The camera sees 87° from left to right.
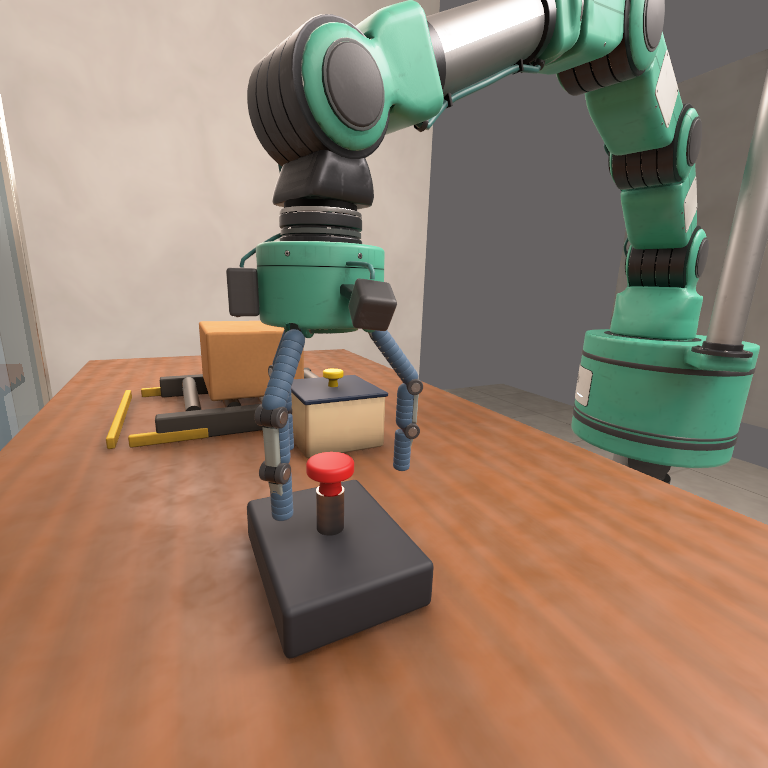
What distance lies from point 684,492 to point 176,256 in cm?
224.6

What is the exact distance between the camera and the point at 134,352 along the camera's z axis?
2.060 metres

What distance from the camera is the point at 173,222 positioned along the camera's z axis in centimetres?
200.8

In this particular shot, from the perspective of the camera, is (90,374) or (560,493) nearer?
(560,493)

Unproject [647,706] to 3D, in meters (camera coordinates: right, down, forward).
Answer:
(0.180, 0.220, 0.273)

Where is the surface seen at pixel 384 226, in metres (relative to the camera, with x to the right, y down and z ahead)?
(0.003, -0.991, 2.521)

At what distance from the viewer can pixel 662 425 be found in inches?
33.42

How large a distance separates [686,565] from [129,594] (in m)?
0.543

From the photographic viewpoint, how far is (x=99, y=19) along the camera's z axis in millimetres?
1719

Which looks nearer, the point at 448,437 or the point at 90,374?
the point at 448,437

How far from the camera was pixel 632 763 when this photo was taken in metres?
0.240

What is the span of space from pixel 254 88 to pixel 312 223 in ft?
0.329

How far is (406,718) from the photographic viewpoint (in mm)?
260

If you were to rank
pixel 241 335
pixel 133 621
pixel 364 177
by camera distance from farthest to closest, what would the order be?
pixel 241 335
pixel 133 621
pixel 364 177

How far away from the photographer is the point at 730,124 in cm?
344.3

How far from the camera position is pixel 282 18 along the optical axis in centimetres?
202.1

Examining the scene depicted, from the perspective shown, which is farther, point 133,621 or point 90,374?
point 90,374

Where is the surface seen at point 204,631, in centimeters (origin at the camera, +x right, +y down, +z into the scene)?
(-14.3, 19.7, 31.9)

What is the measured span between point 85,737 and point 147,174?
2276 mm

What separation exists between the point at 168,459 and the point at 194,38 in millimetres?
2218

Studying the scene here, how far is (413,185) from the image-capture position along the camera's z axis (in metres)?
2.547

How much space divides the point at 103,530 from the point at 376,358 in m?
2.308

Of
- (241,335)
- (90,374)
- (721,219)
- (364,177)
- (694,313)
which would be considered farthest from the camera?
(721,219)
